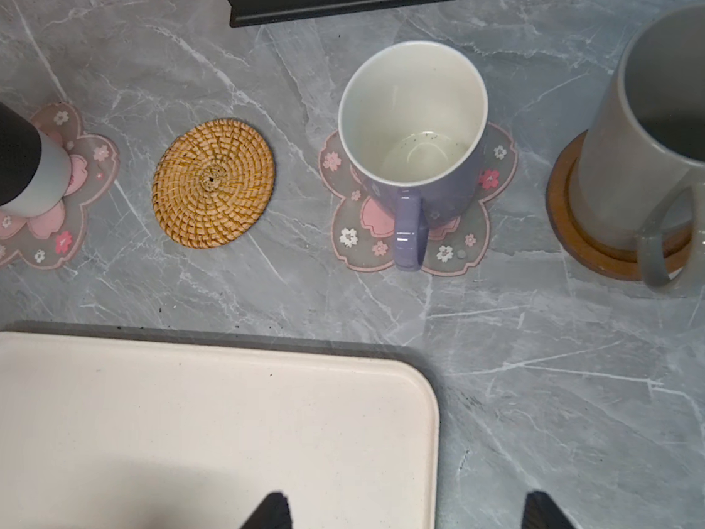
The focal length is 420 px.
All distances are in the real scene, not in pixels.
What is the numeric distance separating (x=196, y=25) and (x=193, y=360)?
0.293 meters

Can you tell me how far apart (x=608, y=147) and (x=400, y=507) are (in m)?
0.234

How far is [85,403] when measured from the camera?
1.151ft

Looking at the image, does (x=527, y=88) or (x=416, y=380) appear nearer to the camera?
(x=416, y=380)

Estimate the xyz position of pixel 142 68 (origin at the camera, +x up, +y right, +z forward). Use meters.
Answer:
(0.172, -0.193, 0.428)

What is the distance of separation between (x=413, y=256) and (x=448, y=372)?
89mm

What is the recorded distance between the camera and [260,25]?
405 millimetres

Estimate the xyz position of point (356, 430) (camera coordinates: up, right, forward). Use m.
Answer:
(-0.105, 0.004, 0.288)

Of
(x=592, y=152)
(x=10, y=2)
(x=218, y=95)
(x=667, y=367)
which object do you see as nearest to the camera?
(x=592, y=152)

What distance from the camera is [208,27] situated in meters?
0.420

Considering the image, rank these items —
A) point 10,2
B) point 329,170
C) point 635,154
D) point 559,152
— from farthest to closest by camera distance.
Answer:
point 10,2, point 329,170, point 559,152, point 635,154

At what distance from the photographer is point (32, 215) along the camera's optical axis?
1.330 ft

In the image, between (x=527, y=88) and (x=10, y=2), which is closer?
(x=527, y=88)

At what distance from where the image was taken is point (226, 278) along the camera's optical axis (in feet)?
1.141

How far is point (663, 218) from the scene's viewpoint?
0.205 metres

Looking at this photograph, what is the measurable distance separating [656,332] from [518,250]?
101 millimetres

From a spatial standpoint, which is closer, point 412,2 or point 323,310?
point 323,310

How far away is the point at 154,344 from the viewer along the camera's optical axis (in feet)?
1.094

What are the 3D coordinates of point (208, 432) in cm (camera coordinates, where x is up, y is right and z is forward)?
(-11.3, -10.0, 31.7)

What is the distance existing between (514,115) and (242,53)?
249 mm

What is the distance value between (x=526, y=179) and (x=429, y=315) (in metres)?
0.118

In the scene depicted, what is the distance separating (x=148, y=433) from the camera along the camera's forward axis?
13.00 inches

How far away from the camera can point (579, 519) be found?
240mm
